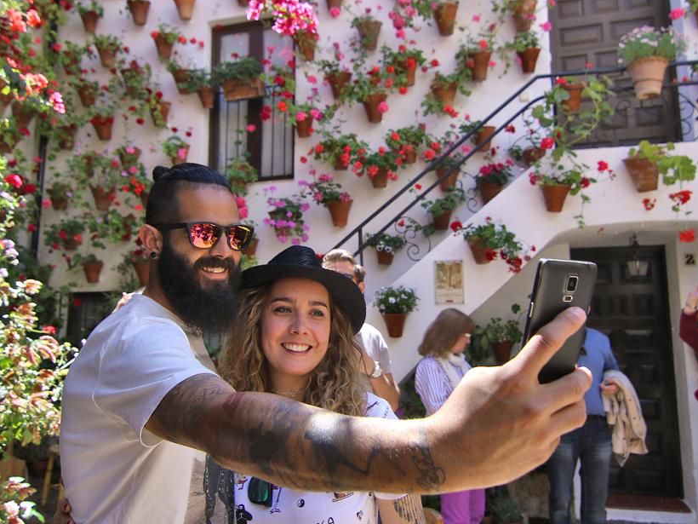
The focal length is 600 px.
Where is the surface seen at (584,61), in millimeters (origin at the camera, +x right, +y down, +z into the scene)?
(2725, -2317, 6837)

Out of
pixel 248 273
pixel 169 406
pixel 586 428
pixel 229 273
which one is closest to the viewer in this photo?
pixel 169 406

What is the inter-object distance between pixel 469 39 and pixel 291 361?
18.6 ft

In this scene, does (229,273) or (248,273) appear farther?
(248,273)

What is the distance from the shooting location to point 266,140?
7.70m

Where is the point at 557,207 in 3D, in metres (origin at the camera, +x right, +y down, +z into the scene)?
(1.89, -0.49, 5.41)

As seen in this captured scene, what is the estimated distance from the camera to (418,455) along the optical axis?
0.83 m

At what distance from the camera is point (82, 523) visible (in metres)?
1.45

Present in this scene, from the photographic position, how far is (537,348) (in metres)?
0.84

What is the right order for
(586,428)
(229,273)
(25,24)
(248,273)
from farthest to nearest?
1. (586,428)
2. (25,24)
3. (248,273)
4. (229,273)

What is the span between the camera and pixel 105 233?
736 cm

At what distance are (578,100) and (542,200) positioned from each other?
113cm

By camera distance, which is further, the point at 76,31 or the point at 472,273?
the point at 76,31

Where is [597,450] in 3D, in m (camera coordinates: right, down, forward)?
(1.91, 1.44, 4.71)

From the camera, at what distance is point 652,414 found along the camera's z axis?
20.8 feet

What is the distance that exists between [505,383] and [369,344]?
322cm

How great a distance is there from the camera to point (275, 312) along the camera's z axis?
2106 millimetres

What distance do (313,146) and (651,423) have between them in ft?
15.6

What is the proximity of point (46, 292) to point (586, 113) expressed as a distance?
20.2ft

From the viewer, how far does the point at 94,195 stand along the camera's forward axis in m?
7.53

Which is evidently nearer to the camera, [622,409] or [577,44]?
[622,409]

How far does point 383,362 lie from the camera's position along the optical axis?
4146 millimetres

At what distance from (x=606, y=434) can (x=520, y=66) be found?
3978mm
